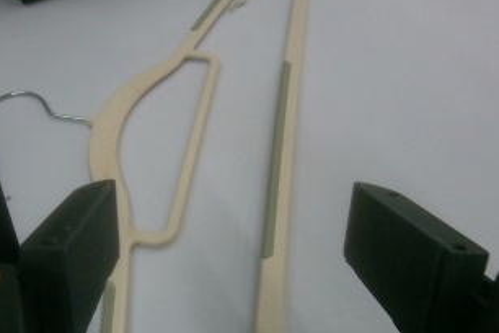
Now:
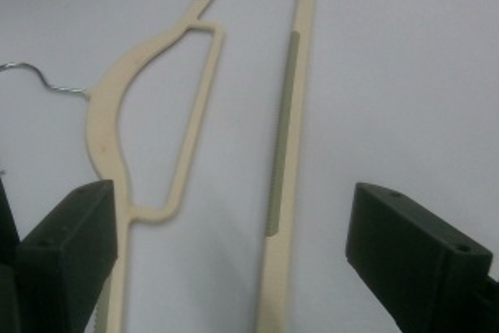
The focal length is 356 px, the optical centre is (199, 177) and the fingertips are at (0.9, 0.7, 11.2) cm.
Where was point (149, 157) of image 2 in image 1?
[149, 182]
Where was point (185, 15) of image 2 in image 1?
[182, 45]
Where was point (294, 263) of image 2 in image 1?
[289, 284]
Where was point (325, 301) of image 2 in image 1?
[319, 321]
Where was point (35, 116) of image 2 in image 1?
[39, 143]
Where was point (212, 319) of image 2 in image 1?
out of view
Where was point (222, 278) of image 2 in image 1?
[221, 300]
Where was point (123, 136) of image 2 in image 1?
[124, 162]
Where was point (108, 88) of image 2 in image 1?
[109, 116]
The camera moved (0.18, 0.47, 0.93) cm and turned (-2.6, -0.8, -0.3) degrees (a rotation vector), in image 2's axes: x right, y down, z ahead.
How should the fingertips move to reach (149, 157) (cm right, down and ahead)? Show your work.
Same point in image 1: (149, 182)
Lens distortion: small
With the camera's turn undone = (149, 182) rotated by (2.6, 0.8, 0.3) degrees = (154, 166)
Disparity in y = 166 − 157 = 9 px, too small to triangulate
Depth ≈ 20.2 cm
Right of the camera = (x − centre x) × depth / focal length = (149 − 199) × 20.2 / 356 = -2.8 cm
Down from the camera = (y − centre y) × depth / focal length = (157 − 177) × 20.2 / 356 = -1.1 cm
Offset = (right, down, depth) − fingertips = (-2.8, -1.1, 20.2) − (0.9, 0.7, 11.2) = (-3.7, -1.8, 9.0) cm
Between the fingers? no
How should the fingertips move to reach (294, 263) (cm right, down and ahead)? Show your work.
Same point in image 1: (289, 284)
Lens distortion: small
With the camera's turn undone = (289, 284) rotated by (2.6, 0.8, 0.3) degrees = (293, 267)
Disparity in y = 267 − 263 = 4 px, too small to triangulate
Depth ≈ 17.0 cm
Right of the camera = (x − centre x) × depth / focal length = (294 − 199) × 17.0 / 356 = 4.5 cm
Down from the camera = (y − centre y) × depth / focal length = (263 − 177) × 17.0 / 356 = 4.1 cm
Offset = (right, down, depth) − fingertips = (4.5, 4.1, 17.0) − (0.9, 0.7, 11.2) = (3.6, 3.4, 5.8) cm
Between the fingers? no
